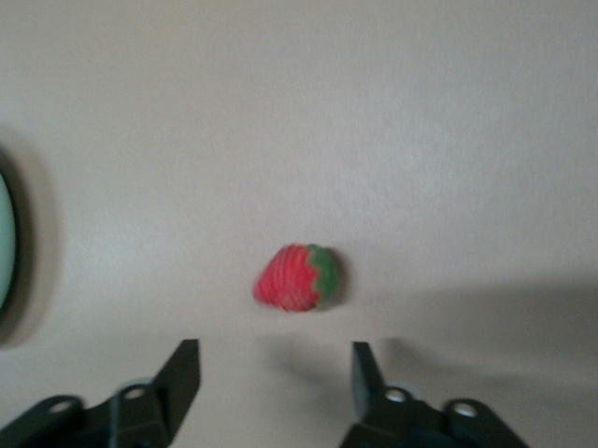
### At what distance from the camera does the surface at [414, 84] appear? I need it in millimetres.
The surface at [414, 84] sits 166 mm from the camera.

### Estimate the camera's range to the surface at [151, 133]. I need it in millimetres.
The picture puts the surface at [151, 133] at a depth of 238 mm.

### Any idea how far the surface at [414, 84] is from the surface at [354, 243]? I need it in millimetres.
The direct distance between the surface at [414, 84] and the surface at [354, 243] works out to 79 mm.

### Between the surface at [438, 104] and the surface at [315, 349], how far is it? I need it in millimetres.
The distance separating the surface at [315, 349] and the surface at [438, 104] is roughly 133 mm.

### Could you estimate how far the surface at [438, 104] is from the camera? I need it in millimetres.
The camera is separated from the surface at [438, 104] by 162 mm.

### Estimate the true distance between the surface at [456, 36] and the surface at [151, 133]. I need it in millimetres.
A string stretched from the surface at [456, 36] to the surface at [151, 133] would measure 187 mm.

